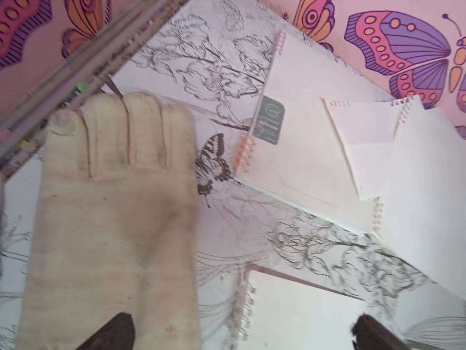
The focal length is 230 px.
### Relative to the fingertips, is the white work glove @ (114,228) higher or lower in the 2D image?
Higher.

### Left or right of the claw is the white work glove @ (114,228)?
Left.

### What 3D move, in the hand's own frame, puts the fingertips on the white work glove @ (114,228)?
Left: 11.1cm, down: 2.1cm, forward: 10.0cm.

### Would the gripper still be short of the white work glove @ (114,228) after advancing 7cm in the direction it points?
Yes.

